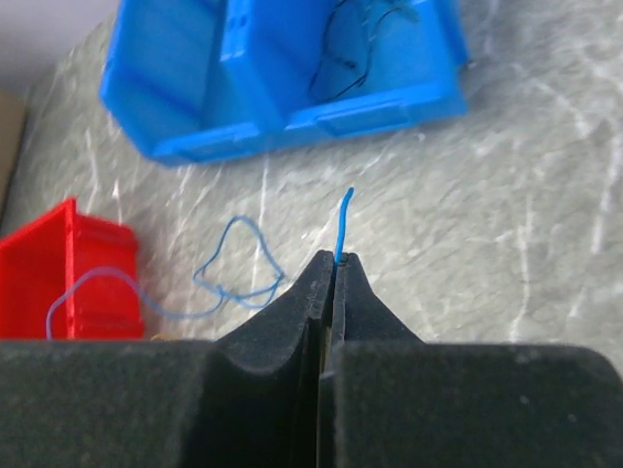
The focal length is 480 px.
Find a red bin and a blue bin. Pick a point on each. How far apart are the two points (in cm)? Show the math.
Red bin: at (68, 244), depth: about 43.3 cm
Blue bin: at (257, 23), depth: about 36.4 cm
Gap in the image plane: about 25.5 cm
Depth gap = 43.3 - 36.4 = 6.9 cm
Total distance = sqrt(gap in the image plane^2 + depth gap^2) = sqrt(25.5^2 + 6.9^2) = 26.4 cm
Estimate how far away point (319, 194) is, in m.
0.421
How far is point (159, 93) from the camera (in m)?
0.462
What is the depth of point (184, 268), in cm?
46.7
